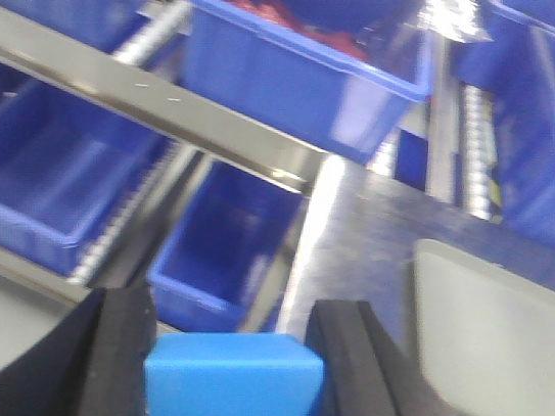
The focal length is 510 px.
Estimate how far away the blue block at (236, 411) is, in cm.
9.4
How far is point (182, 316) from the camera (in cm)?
101.3
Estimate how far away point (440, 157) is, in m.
0.803
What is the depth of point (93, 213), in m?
1.025
